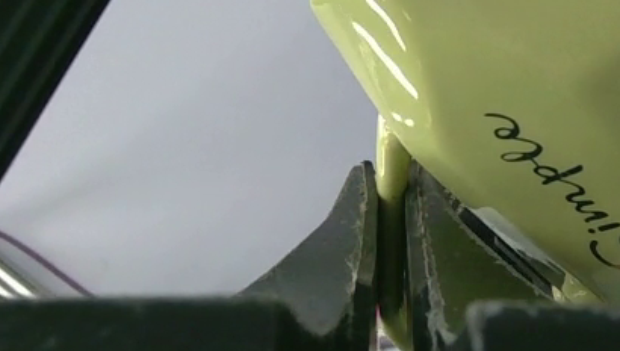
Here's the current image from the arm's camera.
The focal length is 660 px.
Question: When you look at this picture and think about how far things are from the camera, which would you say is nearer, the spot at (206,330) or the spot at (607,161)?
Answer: The spot at (206,330)

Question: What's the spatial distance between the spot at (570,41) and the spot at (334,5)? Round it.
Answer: 4cm

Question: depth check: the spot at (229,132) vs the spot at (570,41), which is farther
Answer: The spot at (229,132)

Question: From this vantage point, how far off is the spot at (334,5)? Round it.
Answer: 10cm

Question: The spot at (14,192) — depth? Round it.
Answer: 95cm

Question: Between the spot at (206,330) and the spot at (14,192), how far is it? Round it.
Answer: 99cm

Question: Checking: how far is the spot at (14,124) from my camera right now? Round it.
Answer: 307cm

